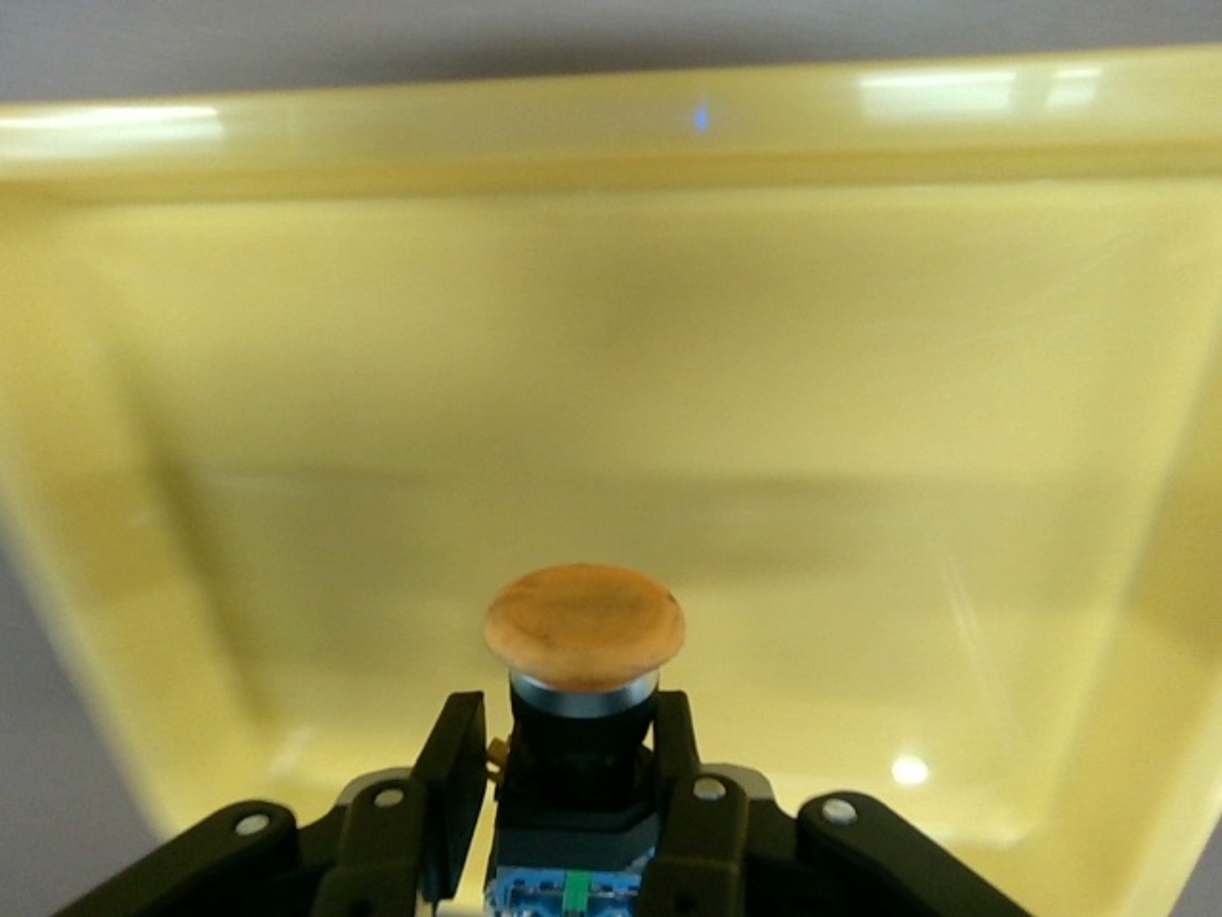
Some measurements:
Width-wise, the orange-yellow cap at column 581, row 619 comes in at 1.5 inches.
